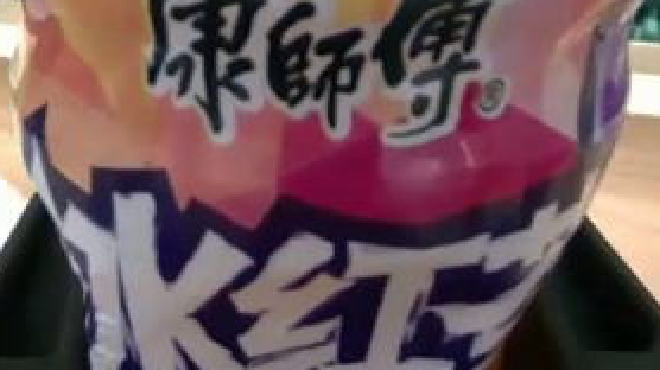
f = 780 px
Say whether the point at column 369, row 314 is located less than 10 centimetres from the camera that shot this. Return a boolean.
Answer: true
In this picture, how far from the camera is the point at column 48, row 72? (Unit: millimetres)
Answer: 61 millimetres
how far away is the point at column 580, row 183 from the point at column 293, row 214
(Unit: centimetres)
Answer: 2.6 centimetres
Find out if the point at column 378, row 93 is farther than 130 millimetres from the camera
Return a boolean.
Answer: false
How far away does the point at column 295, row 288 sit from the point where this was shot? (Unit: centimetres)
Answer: 6.5 centimetres
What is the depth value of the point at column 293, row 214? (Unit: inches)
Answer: 2.4 inches
